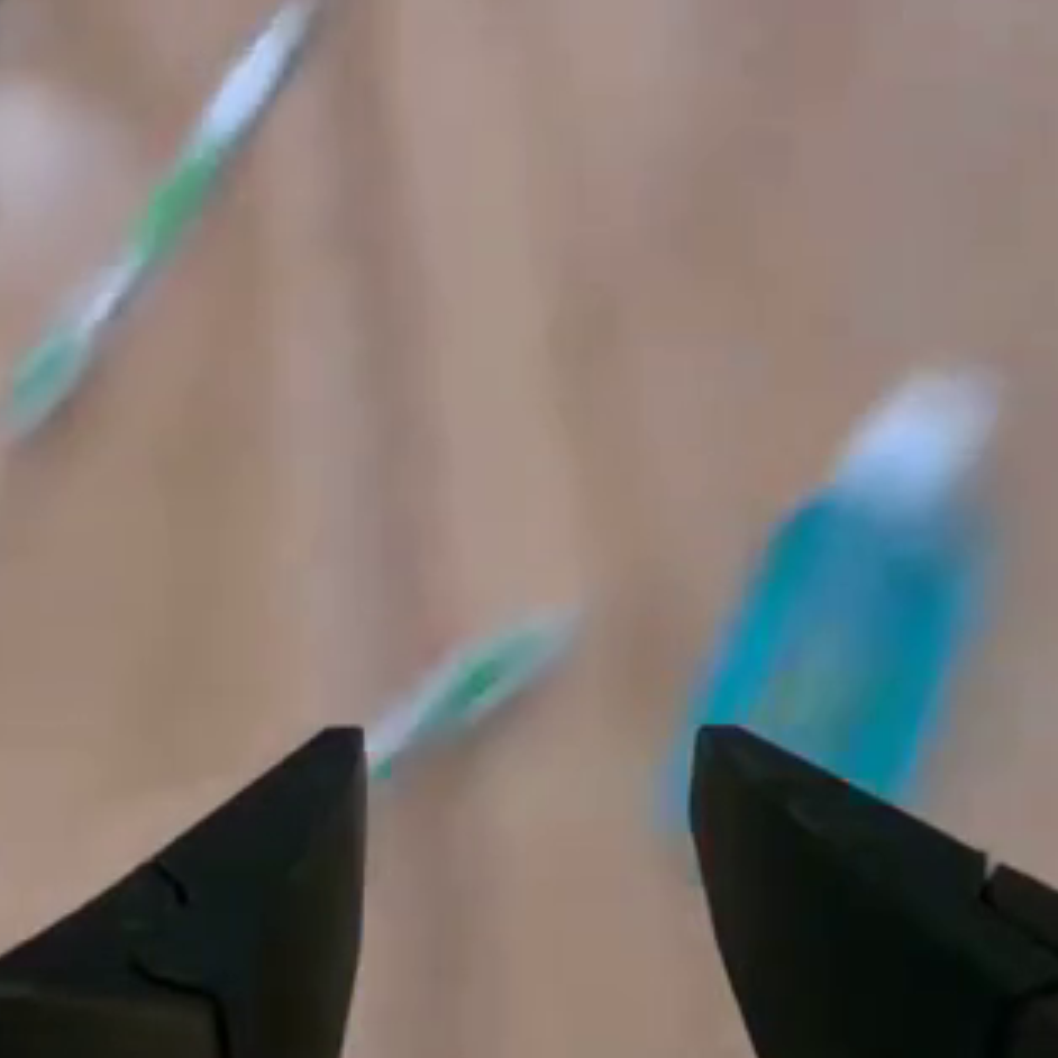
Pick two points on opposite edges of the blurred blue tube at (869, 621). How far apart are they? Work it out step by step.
True size ≈ 4.2 cm
Opposite edges: (755, 571), (958, 660)
Apparent size = √((958 − 755)² + (660 − 571)²) = 222 px
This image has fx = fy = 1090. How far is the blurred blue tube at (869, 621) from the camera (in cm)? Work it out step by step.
Distance from the camera = focal length × true size ÷ apparent size = 1090 × 4.2 ÷ 222 = 20.6 cm
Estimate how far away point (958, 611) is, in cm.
20.8
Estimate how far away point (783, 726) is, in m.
0.19
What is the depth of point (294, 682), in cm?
25.5
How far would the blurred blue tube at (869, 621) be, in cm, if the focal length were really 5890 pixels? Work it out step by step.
Distance from the camera = focal length × true size ÷ apparent size = 5890 × 4.2 ÷ 222 = 111.4 cm
